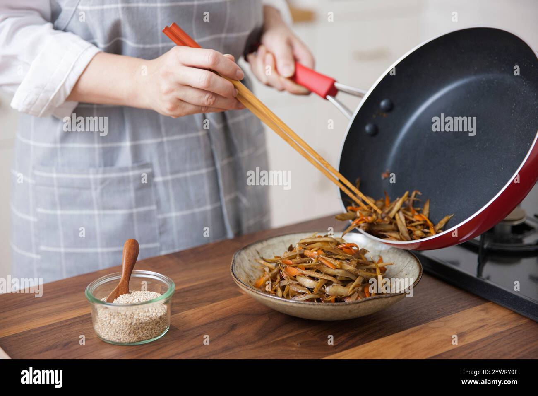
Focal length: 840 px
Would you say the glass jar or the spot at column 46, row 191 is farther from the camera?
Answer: spot at column 46, row 191
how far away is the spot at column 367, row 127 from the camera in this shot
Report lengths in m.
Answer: 1.020
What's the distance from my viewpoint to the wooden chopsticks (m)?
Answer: 0.945
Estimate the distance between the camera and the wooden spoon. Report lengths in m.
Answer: 0.878
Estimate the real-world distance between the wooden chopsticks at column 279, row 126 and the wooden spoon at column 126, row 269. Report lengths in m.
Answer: 0.234
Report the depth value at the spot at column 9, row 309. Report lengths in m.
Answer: 0.897
